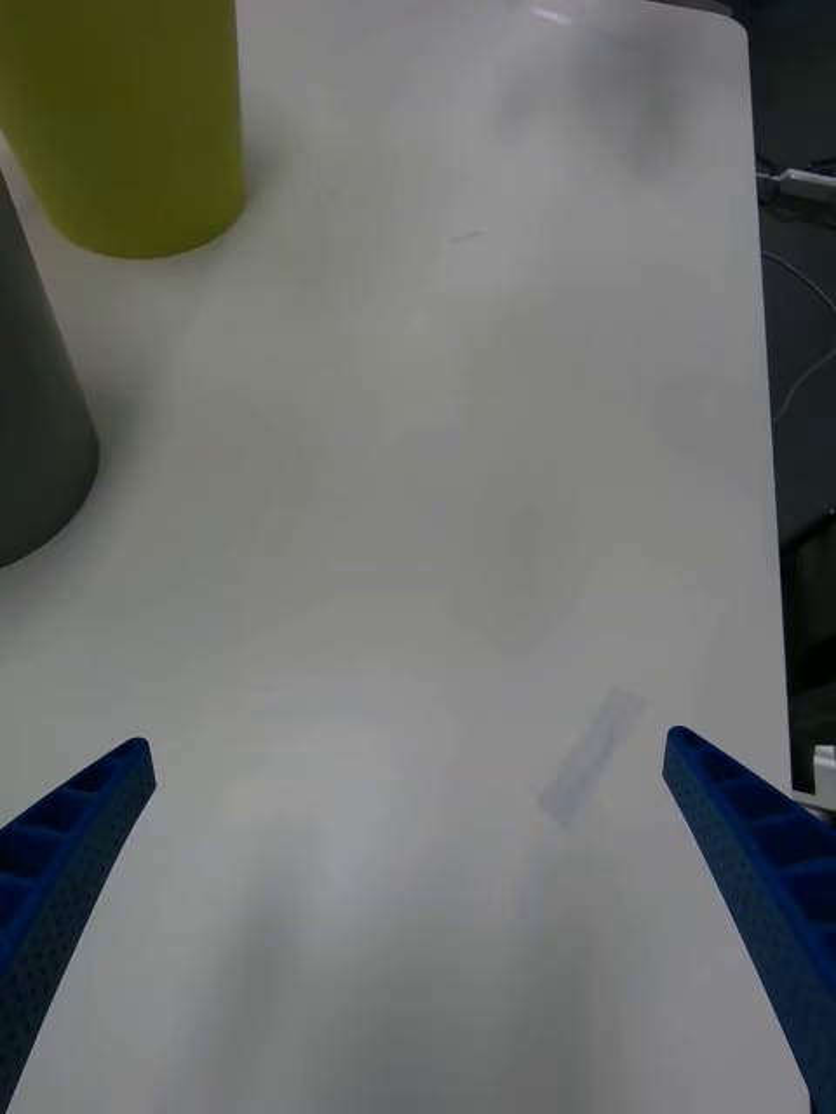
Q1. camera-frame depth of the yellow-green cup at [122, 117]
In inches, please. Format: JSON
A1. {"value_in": 16.7}

